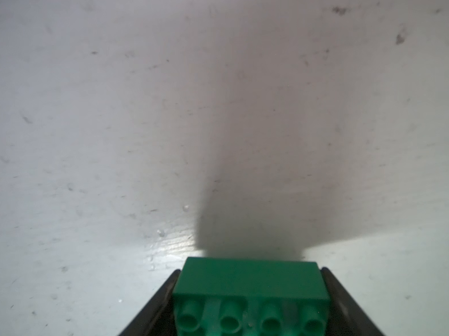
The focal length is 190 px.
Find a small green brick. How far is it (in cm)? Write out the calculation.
Pixel: (247, 301)
Opposite edges: (174, 299), (329, 299)
Span in pixels = 329 - 174 = 155 px
True span ≈ 6.1 cm
Distance = focal length * true span / span in pixels = 190 * 6.1 / 155 = 7.5 cm
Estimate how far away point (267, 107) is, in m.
0.089
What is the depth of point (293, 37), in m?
0.082
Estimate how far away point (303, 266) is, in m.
0.089
